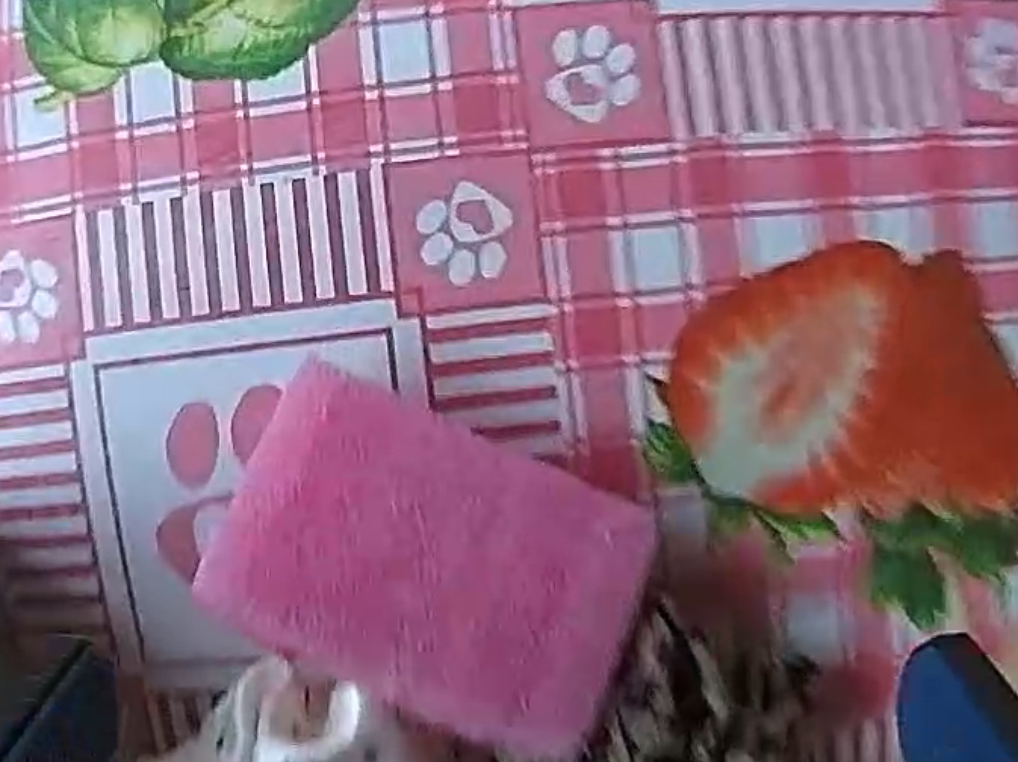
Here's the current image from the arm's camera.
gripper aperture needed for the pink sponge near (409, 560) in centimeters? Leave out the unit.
4.5
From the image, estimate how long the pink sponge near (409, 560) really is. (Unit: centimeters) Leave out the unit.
6.7
